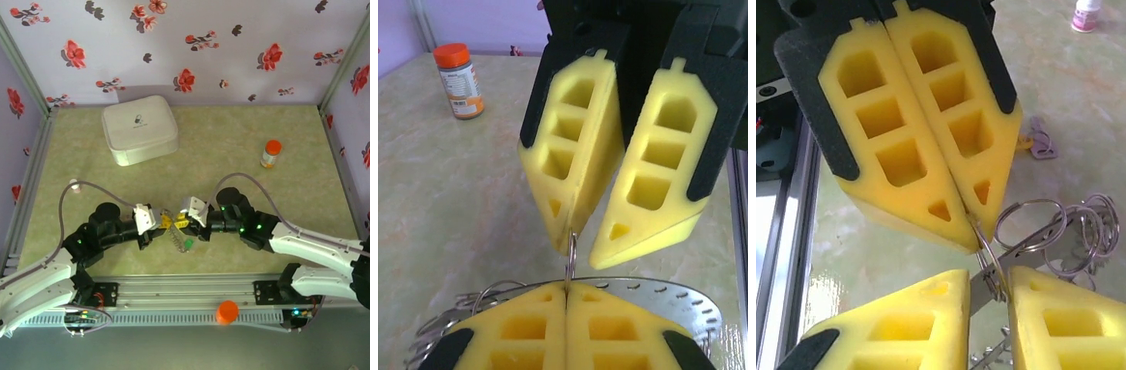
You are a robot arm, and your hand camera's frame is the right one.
tool tip to the keys at (1038, 144): 259 millimetres.
